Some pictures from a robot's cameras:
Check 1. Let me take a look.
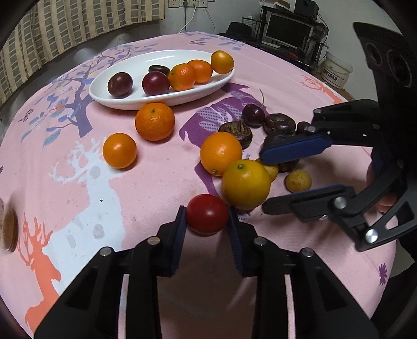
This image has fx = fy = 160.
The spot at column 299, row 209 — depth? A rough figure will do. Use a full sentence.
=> The spot at column 299, row 209 is at a depth of 3 in.
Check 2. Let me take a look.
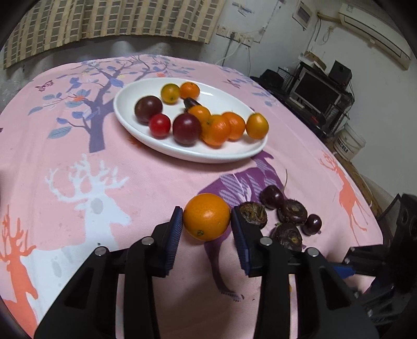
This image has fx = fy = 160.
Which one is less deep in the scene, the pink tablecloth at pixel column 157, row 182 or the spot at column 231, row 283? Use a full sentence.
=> Of the pink tablecloth at pixel column 157, row 182 and the spot at column 231, row 283, the one in front from the camera's view is the spot at column 231, row 283.
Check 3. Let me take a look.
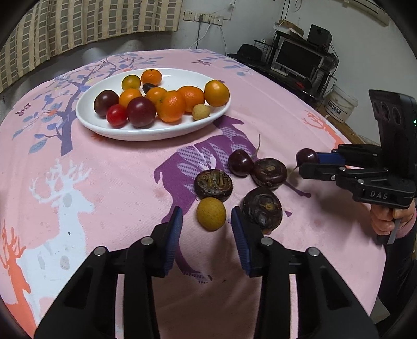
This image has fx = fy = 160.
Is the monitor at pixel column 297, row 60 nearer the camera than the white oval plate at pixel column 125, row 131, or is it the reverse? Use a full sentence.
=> Looking at the monitor at pixel column 297, row 60 and the white oval plate at pixel column 125, row 131, what sits nearer the lens is the white oval plate.
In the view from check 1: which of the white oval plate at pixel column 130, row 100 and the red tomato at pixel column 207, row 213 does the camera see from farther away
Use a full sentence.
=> Checking the white oval plate at pixel column 130, row 100 against the red tomato at pixel column 207, row 213, the farther from the camera turns out to be the white oval plate.
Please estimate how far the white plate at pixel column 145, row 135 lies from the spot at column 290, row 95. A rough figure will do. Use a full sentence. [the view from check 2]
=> The estimated distance from the spot at column 290, row 95 to the white plate at pixel column 145, row 135 is 66 in.
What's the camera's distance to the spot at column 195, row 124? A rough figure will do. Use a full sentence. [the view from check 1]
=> As far as I can tell, the spot at column 195, row 124 is 7 in from the camera.
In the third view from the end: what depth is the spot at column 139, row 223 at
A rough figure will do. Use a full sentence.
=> The distance between the lens and the spot at column 139, row 223 is 5 in.
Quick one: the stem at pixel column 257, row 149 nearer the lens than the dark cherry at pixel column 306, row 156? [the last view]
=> no
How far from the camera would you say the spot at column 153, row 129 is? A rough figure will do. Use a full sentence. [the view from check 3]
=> In camera coordinates, the spot at column 153, row 129 has a depth of 6 in.
